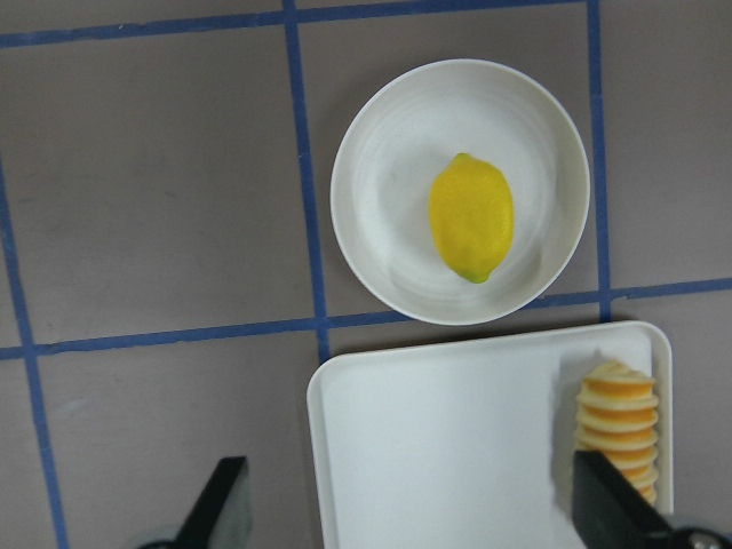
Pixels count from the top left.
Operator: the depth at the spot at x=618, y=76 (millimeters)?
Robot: around 421 mm
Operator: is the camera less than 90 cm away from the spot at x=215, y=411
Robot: yes
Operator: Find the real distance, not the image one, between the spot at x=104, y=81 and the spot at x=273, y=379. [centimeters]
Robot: around 26.7 cm
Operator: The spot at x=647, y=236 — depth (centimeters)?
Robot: around 44.1 cm
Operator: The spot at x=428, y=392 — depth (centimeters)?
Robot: around 45.0 cm
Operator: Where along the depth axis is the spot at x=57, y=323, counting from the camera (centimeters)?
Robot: around 43.0 cm
